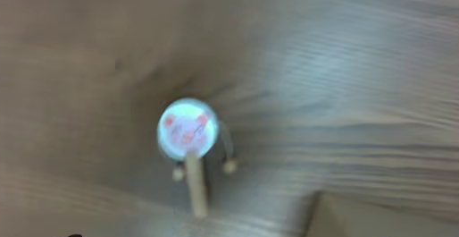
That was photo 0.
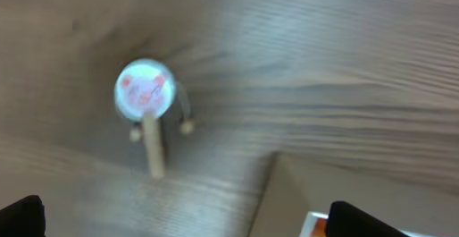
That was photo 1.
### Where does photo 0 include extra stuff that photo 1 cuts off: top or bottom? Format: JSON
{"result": "top"}

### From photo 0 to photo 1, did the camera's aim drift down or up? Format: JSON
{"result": "down"}

